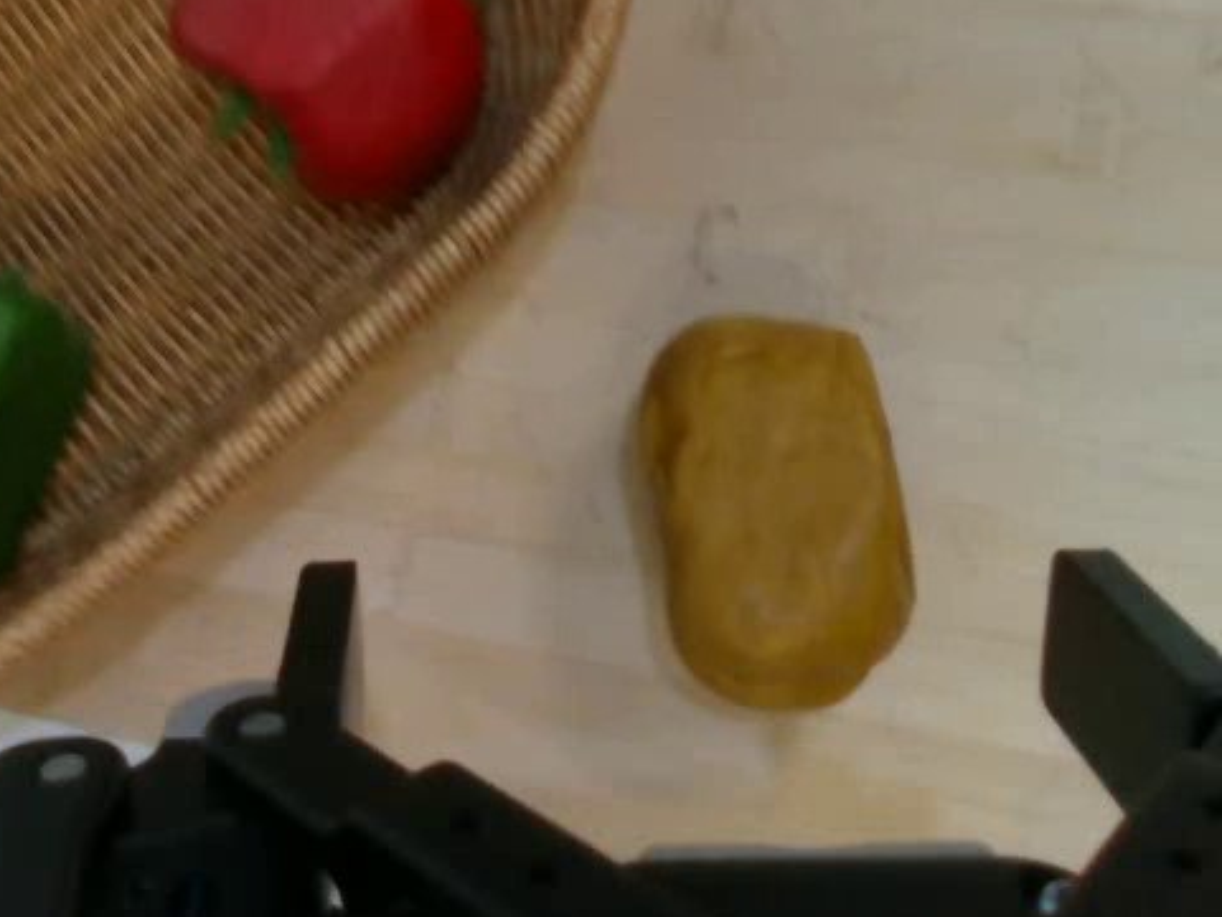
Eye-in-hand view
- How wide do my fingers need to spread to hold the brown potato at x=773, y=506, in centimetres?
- Somewhere near 5 centimetres.
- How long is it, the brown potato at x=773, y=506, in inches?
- Looks like 4 inches.
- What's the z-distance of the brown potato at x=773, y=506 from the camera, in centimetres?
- Somewhere near 33 centimetres.
